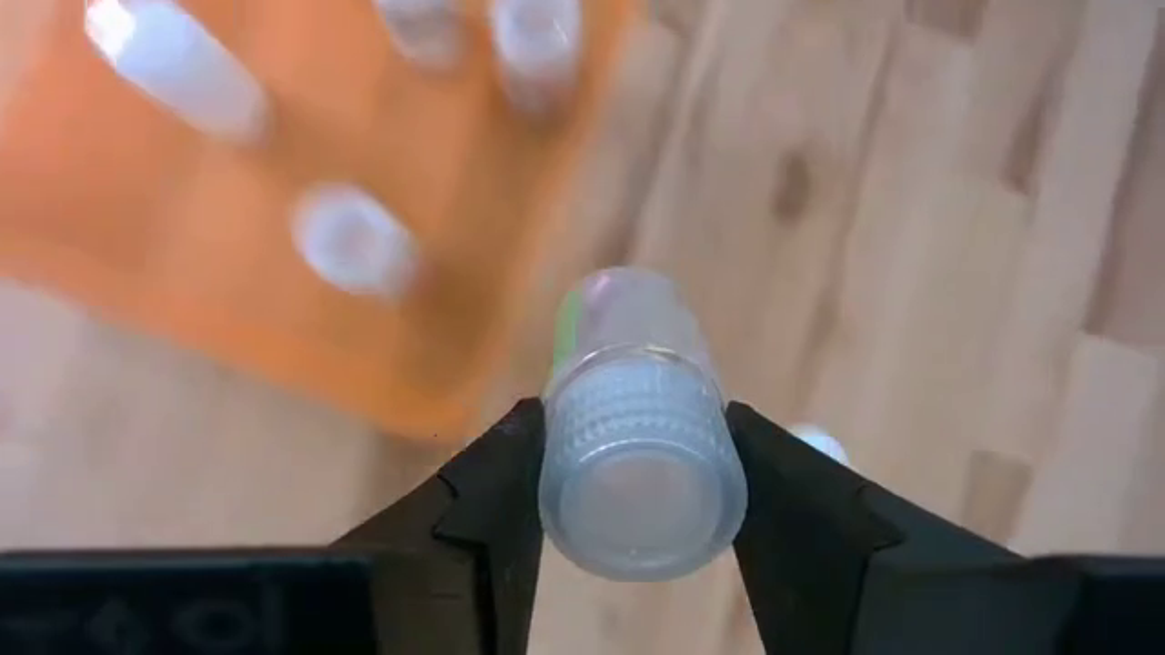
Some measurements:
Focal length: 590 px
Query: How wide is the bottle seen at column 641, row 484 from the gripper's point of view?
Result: Approximately 27 mm
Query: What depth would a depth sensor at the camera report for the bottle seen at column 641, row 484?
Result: Approximately 84 mm
